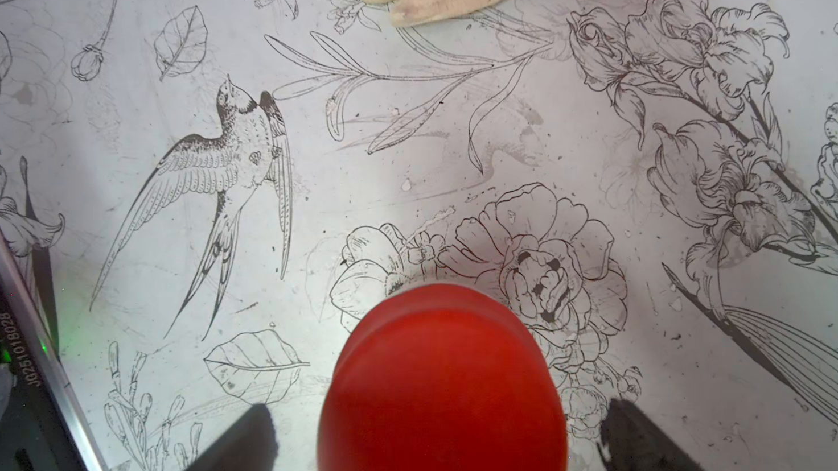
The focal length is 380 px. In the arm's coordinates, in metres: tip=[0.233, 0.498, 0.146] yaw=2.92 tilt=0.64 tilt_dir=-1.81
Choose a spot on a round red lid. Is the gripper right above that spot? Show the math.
Round red lid: at (440, 436)
Spot straight below the gripper: (442, 427)
Gap right in the picture ≈ 0.000 m
Gap up in the picture ≈ -0.001 m
Picture right, in the arm's axes = (cos(yaw), sin(yaw)) = (cos(2.92), sin(2.92)) = (-0.976, 0.220)
Picture up, in the arm's axes = (-sin(yaw), cos(yaw)) = (-0.220, -0.976)
Move = gap right × picture right + gap up × picture up = 0.000 × (-0.976, 0.220) + (-0.001) × (-0.220, -0.976) = (0.000, 0.001) m
Target = tip + move = (0.233, 0.498) + (0.000, 0.001) = (0.233, 0.499) m
Length of the move = √(0.000² + 0.001²) = 0.001 m
Lined up (within 0.02 m)? 0.001 < 0.02, so yes
